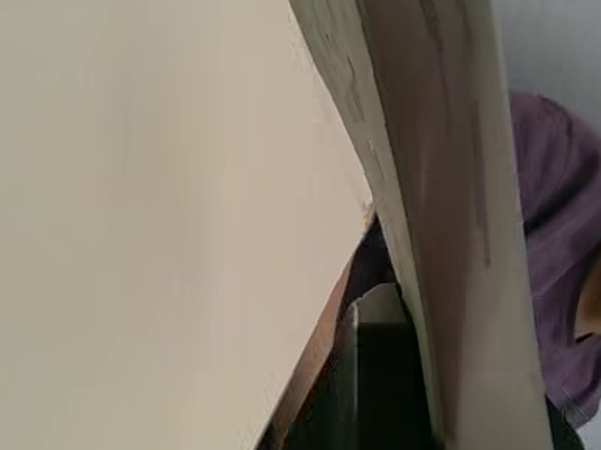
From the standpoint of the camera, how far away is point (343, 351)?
7.1cm

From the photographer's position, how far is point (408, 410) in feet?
0.205

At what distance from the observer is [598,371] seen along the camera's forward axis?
0.780 meters

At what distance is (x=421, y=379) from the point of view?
0.065 m

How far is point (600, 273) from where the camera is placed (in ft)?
2.319

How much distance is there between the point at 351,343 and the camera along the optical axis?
0.071 meters
